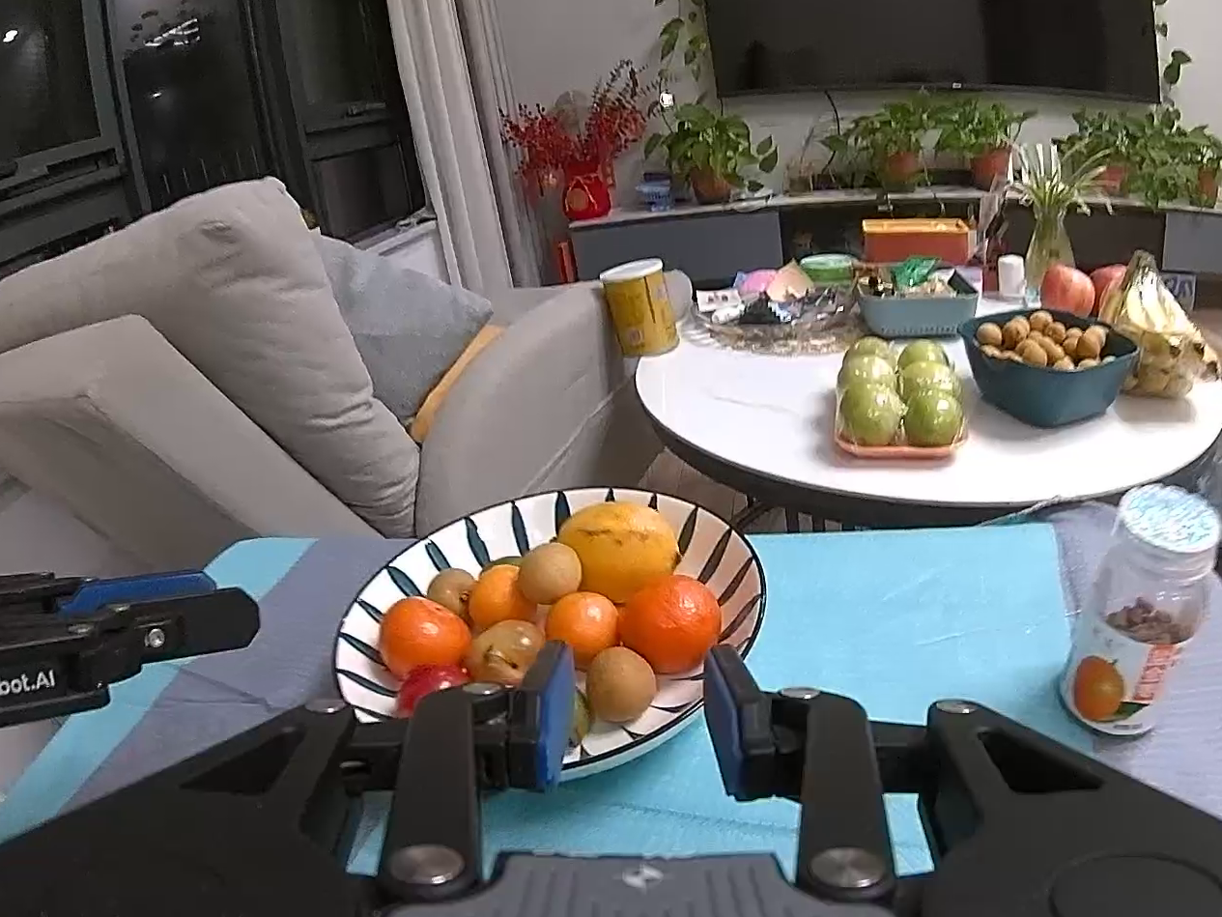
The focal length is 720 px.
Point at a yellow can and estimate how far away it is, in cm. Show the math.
Position in the image: (637, 286)
Edges: (612, 316), (670, 302)
Span in pixels = sqrt((670 - 612)^2 + (316 - 302)^2) = 60 px
Actual span ≈ 8.1 cm
Distance = focal length * actual span / span in pixels = 720 * 8.1 / 60 = 97.2 cm
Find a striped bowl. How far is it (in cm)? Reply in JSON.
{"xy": [717, 552], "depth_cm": 31.5}
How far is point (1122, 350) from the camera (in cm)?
62.3
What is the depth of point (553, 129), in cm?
219.5
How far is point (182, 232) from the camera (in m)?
0.452
